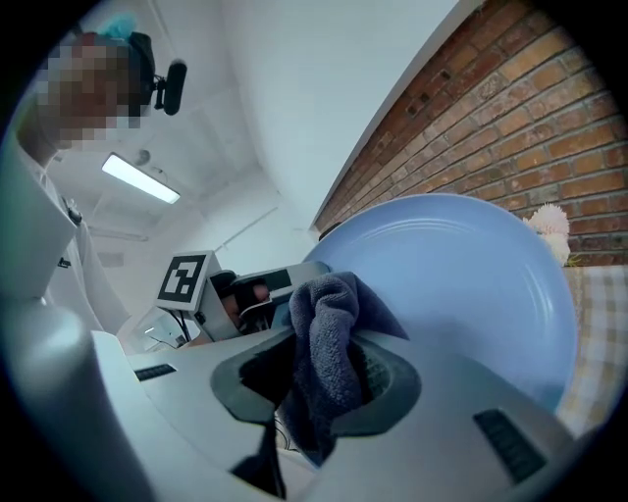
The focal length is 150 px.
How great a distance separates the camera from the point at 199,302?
11.0cm

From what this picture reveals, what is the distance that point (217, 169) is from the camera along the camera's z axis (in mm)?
2370

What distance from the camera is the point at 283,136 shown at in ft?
3.920

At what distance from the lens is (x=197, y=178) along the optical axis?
224.0 centimetres

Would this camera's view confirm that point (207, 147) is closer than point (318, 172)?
No

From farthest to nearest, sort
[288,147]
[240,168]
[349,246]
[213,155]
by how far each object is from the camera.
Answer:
[240,168], [213,155], [288,147], [349,246]

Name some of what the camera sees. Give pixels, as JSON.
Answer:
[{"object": "dark blue-grey cloth", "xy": [329, 328]}]

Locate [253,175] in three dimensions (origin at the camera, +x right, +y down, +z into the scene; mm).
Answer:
(-1331, -1706, 2902)

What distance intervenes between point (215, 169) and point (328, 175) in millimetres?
2642

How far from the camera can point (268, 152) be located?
6.278ft

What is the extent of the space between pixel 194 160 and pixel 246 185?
1.169 meters

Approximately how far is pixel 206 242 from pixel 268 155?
83.33 inches

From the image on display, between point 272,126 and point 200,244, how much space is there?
8.741ft

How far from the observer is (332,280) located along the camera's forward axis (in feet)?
0.317

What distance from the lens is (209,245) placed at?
268.1 cm

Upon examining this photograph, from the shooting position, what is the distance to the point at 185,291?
11.1 cm

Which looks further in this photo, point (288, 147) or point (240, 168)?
point (240, 168)

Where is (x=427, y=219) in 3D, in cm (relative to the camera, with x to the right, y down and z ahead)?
(12.0, -3.6, 13.3)
